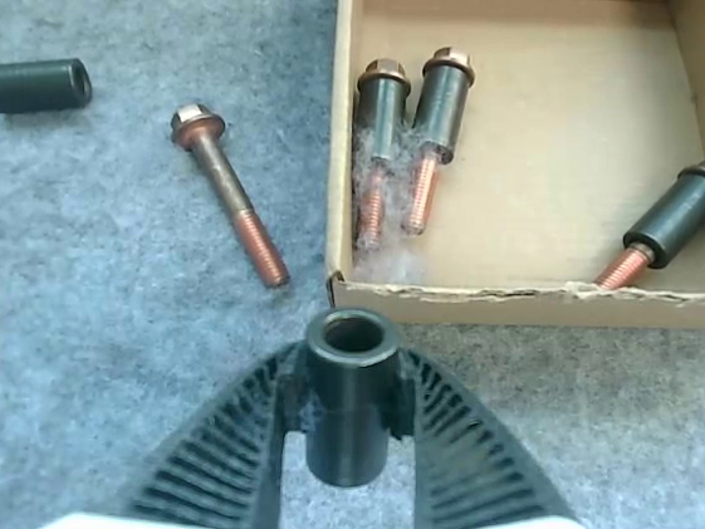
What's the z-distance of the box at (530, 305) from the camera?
About 16.3 centimetres.
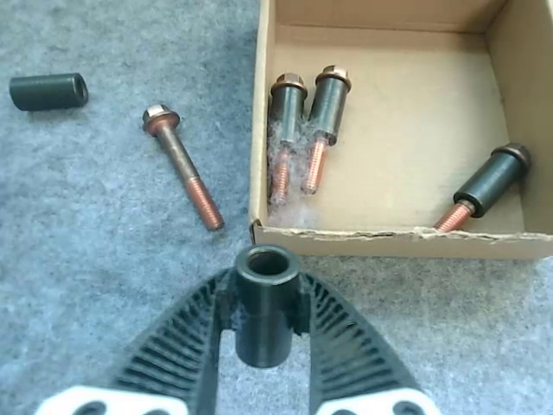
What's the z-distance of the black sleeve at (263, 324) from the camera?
About 11.4 centimetres.
